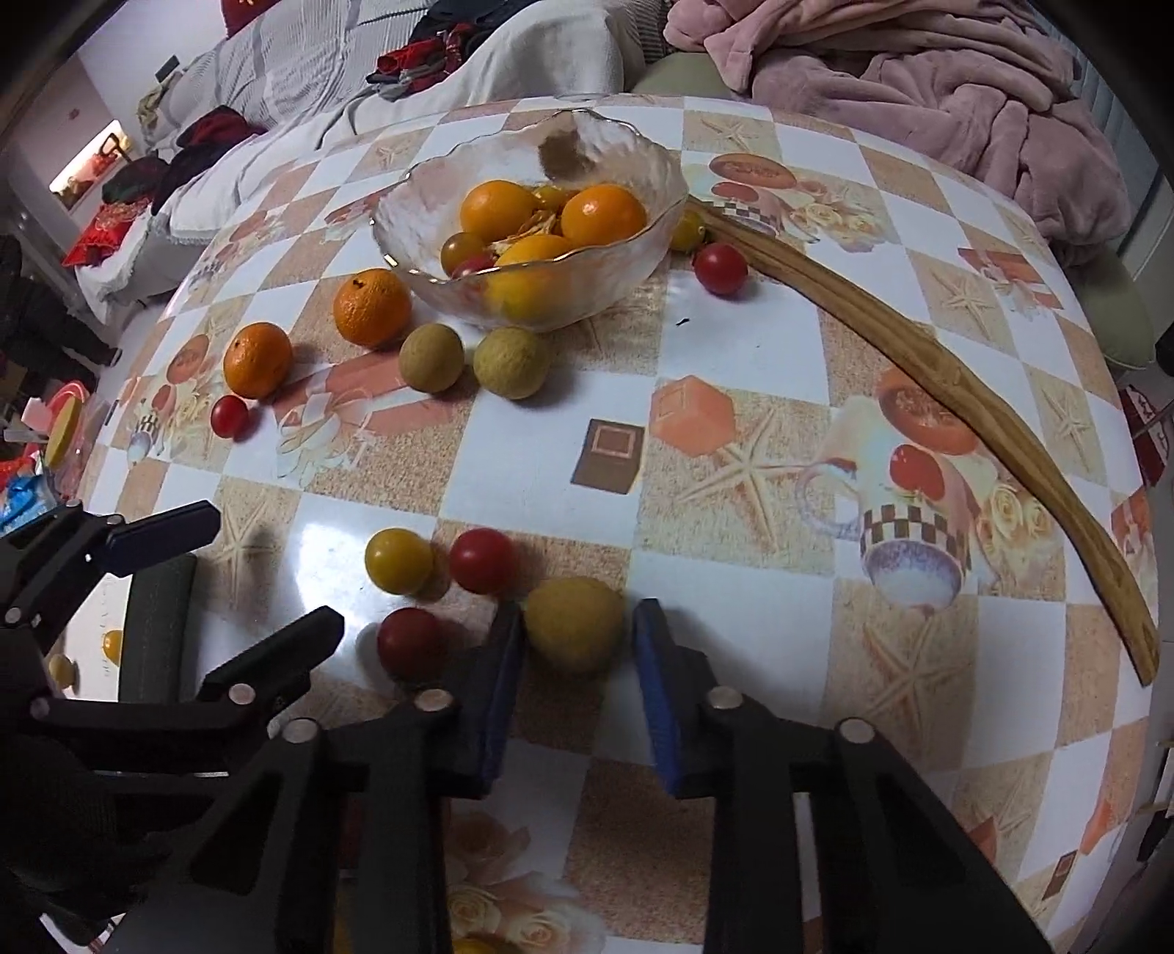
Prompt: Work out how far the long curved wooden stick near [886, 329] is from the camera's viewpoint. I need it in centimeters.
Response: Around 14.4 centimeters

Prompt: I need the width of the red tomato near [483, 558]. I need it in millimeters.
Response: Around 20 millimeters

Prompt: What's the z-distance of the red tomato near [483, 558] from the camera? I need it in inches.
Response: Around 4.9 inches

